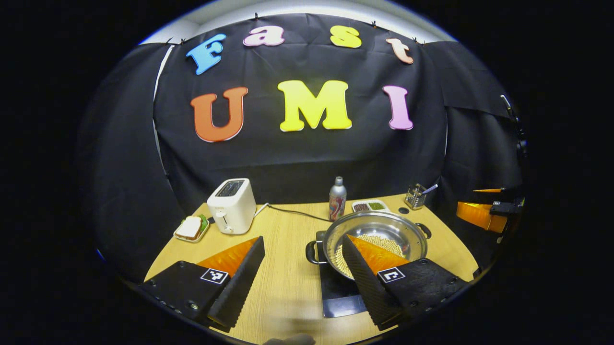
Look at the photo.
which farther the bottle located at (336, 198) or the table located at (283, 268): The bottle
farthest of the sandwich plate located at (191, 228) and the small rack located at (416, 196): The small rack
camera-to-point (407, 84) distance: 57.0 cm
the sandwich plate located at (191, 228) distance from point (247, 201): 26.1 cm
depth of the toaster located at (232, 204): 43.3 cm
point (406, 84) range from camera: 57.0 cm
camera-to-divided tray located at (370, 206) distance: 57.5 cm
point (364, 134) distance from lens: 67.9 cm
